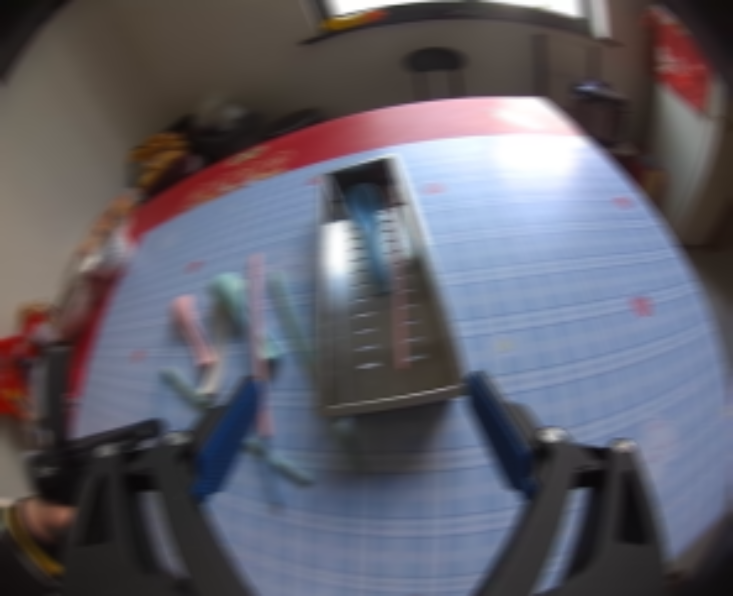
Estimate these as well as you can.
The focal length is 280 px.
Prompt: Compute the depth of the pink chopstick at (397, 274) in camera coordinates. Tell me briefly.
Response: About 25.4 centimeters.

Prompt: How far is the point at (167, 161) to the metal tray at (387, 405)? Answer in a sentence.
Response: It's about 108.8 centimeters.

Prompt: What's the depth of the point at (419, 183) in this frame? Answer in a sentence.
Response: It's 32.6 centimeters away.

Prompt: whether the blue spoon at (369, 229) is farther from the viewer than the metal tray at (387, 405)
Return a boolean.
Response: true

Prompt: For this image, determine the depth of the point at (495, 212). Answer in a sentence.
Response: It's 26.9 centimeters away.

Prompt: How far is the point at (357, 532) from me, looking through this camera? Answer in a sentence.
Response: The depth is 15.3 centimeters.

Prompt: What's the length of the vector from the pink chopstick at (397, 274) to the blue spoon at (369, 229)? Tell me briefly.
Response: Best guess: 6.1 centimeters.

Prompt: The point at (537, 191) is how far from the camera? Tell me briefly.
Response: Close to 27.1 centimeters.

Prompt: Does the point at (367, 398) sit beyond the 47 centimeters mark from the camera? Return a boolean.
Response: false

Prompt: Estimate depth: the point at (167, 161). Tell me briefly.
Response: Somewhere near 74.7 centimeters.

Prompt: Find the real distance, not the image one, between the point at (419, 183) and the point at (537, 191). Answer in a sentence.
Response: I'd say 14.8 centimeters.

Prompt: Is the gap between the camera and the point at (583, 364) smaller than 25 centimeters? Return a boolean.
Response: true

